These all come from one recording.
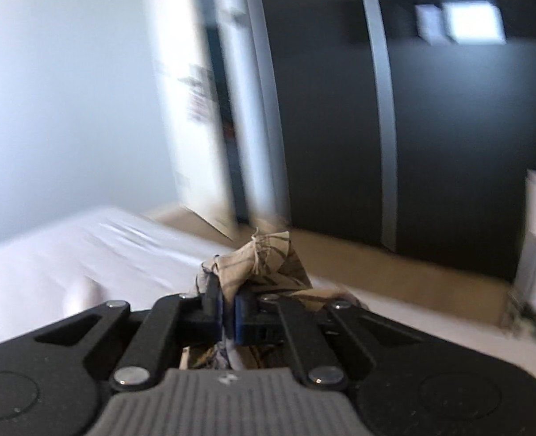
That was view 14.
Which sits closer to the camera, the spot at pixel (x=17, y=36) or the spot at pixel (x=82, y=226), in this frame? the spot at pixel (x=82, y=226)
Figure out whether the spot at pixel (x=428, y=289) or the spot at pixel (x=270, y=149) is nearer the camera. the spot at pixel (x=428, y=289)
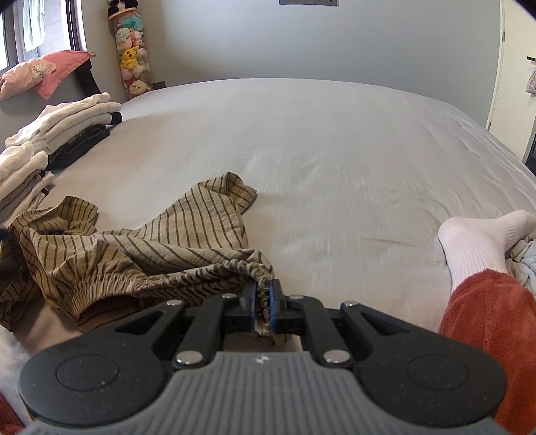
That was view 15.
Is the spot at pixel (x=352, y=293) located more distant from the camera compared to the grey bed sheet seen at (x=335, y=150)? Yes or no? no
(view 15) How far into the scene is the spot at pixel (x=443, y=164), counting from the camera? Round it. approximately 0.4 m
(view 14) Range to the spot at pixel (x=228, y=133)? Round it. approximately 2.1 m
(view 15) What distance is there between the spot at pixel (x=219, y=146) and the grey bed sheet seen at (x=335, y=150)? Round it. approximately 0.2 m
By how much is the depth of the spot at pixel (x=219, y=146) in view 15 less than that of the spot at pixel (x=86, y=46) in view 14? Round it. 1.4 m
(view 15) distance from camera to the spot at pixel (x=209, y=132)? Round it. approximately 0.6 m
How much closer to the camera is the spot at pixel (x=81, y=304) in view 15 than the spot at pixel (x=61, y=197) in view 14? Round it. 1.8 m
